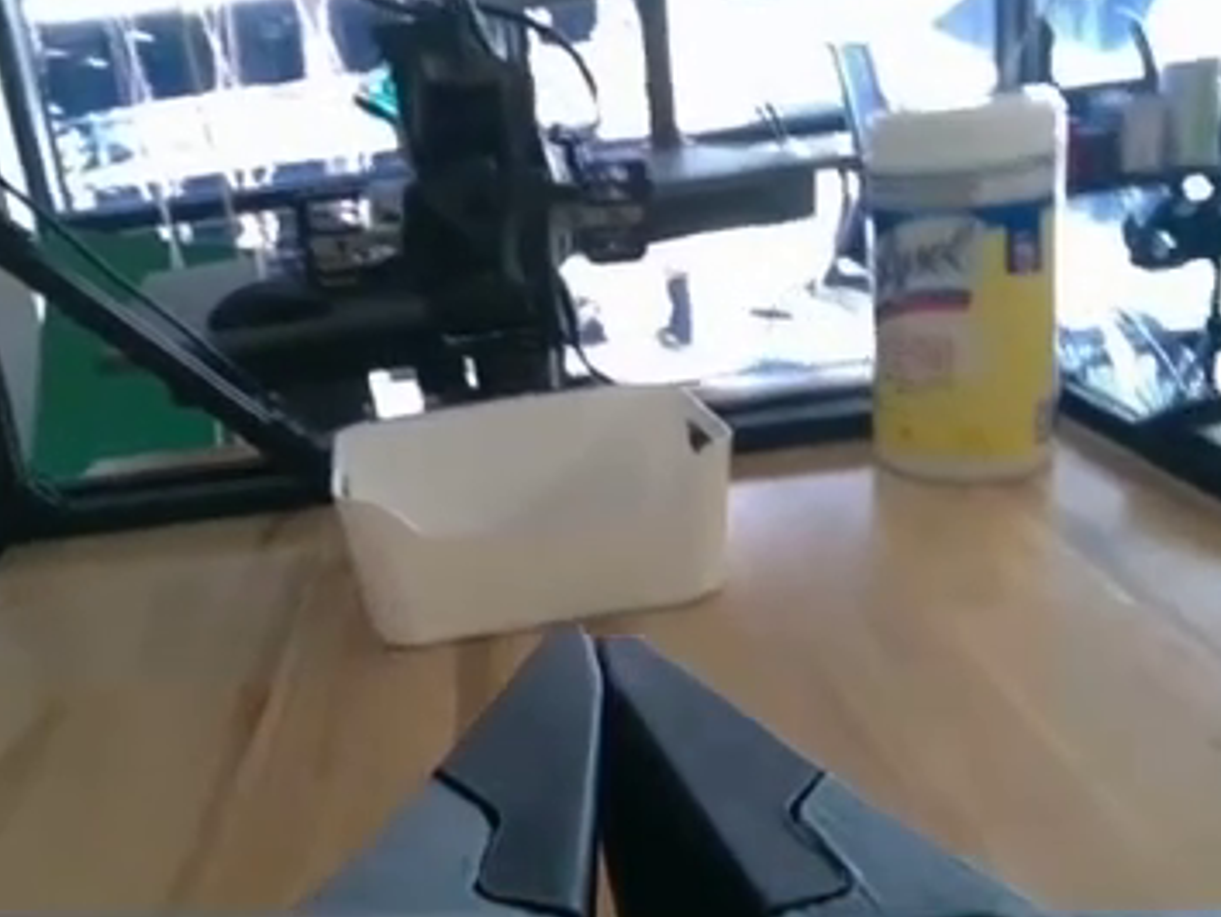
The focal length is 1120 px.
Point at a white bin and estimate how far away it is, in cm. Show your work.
Position in the image: (529, 556)
Endpoints: (349, 541), (731, 479)
Size in pixels = √((731 − 349)² + (541 − 479)²) = 387 px
Physical size ≈ 18.5 cm
Distance from the camera = focal length × physical size / size in pixels = 1120 × 18.5 / 387 = 53.5 cm
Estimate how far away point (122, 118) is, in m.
3.644
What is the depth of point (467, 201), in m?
0.590
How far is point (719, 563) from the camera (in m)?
0.559
